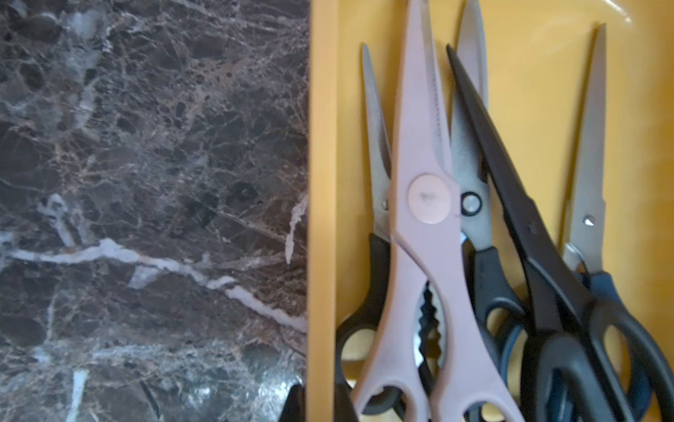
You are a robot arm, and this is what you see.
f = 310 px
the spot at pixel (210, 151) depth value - 127 millimeters.
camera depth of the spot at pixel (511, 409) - 104 millimeters.
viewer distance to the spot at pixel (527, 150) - 139 millimeters.
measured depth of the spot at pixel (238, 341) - 130 millimeters.
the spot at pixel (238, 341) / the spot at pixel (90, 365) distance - 61 millimeters.
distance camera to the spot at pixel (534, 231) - 121 millimeters.
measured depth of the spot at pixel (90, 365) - 122 millimeters.
